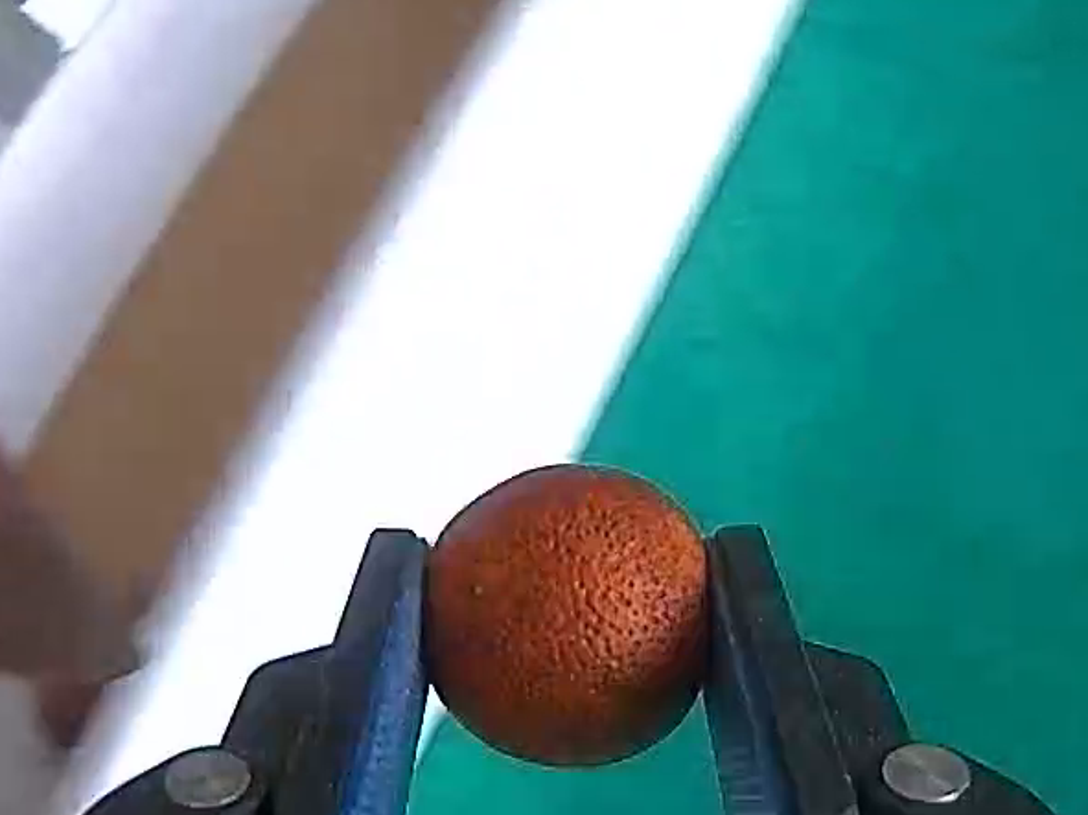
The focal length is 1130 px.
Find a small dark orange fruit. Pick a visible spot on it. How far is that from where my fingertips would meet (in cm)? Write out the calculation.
Where the fingertips would meet: pixel (567, 583), depth ≈ 12.9 cm
Small dark orange fruit: pixel (566, 630), depth ≈ 9.9 cm
Forward = object depth - fingertip depth = 9.9 - 12.9 = -3.0 cm
Right of the fingertips ≈ 0.0 cm
Down from the fingertips ≈ -0.4 cm
Total distance = sqrt(forward^2 + right^2 + down^2) = sqrt((-3.0)^2 + 0.0^2 + (-0.4)^2) = 3.0 cm
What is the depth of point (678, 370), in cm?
32.5
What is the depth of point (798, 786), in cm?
7.8
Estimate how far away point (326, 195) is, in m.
0.467
